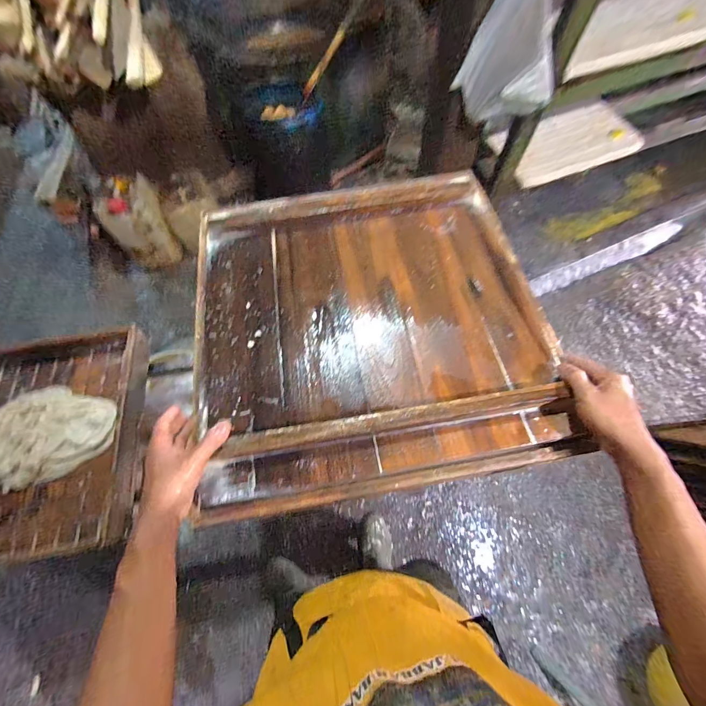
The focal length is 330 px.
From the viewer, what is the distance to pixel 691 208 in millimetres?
1876

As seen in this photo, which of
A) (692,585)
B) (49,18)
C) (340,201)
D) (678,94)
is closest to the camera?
(692,585)

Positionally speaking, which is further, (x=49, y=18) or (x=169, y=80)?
(x=169, y=80)

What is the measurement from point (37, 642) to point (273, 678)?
56.93 inches

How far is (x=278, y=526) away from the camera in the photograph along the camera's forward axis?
4.270 ft

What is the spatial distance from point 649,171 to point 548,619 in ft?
7.540

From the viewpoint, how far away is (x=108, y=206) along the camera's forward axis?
1.495 m

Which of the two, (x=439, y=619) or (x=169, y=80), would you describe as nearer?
(x=439, y=619)

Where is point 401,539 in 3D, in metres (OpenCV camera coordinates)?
(0.183, 0.703, 1.254)

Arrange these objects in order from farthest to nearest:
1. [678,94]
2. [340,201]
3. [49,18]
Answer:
[678,94]
[49,18]
[340,201]

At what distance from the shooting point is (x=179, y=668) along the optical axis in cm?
107.4

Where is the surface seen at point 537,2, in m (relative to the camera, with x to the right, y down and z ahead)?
(0.441, -0.836, 0.784)

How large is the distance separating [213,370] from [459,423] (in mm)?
358

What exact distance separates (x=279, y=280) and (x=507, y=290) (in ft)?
1.235

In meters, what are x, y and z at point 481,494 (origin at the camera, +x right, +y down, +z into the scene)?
(0.501, 0.554, 1.303)

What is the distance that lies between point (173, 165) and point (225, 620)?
197.3 cm

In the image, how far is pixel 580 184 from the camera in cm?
183.1

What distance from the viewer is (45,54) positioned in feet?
3.448

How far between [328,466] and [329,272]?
31.5cm

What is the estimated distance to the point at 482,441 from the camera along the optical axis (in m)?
0.433

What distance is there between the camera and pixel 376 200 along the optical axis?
61.8cm

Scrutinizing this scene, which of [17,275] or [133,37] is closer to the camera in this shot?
[133,37]

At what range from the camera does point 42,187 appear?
62.31 inches
